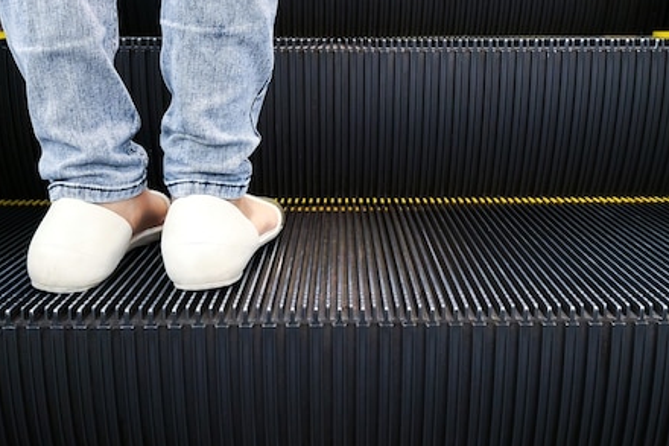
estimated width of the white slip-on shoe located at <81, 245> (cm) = 9
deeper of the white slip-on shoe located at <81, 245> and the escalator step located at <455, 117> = escalator step
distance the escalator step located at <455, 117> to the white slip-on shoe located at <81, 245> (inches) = 21
